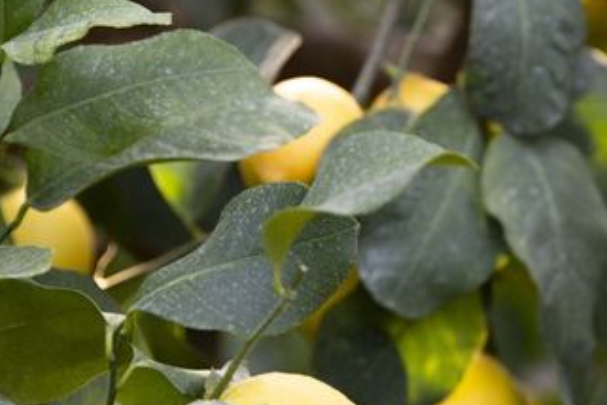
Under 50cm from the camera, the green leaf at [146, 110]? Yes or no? No.
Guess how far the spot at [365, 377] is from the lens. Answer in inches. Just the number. 49.4
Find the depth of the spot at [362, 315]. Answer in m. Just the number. 1.267
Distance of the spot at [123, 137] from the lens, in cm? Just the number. 110.1
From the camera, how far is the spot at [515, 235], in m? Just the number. 1.243
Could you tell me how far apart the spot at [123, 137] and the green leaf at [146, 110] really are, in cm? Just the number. 1.4
